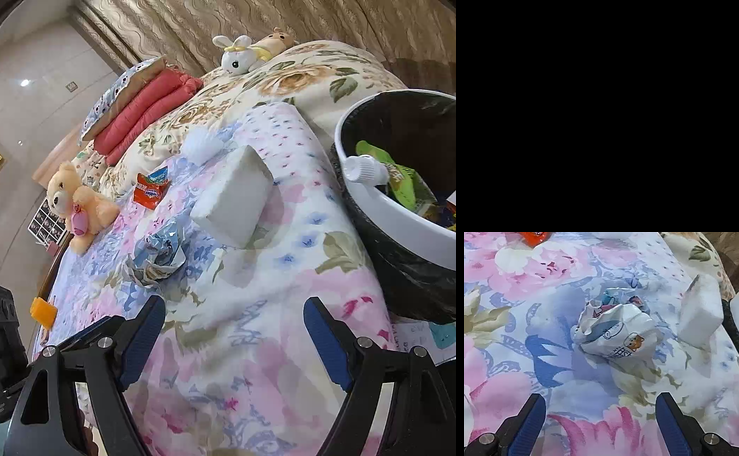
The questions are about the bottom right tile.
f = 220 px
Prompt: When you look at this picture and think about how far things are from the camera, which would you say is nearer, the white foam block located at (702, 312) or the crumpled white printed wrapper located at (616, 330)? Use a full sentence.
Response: For the white foam block located at (702, 312) versus the crumpled white printed wrapper located at (616, 330), closer to the camera is the crumpled white printed wrapper.

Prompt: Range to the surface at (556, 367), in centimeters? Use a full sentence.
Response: The surface at (556, 367) sits 15.2 cm from the camera.

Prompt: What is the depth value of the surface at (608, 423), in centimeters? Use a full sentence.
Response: Along the camera's viewing axis, the surface at (608, 423) is 13.8 cm out.

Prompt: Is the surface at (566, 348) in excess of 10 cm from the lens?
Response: Yes.

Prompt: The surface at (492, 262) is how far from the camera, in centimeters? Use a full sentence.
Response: The range from the camera to the surface at (492, 262) is 20.0 cm.

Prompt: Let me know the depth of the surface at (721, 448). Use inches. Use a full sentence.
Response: The distance from the camera to the surface at (721, 448) is 2.6 in.

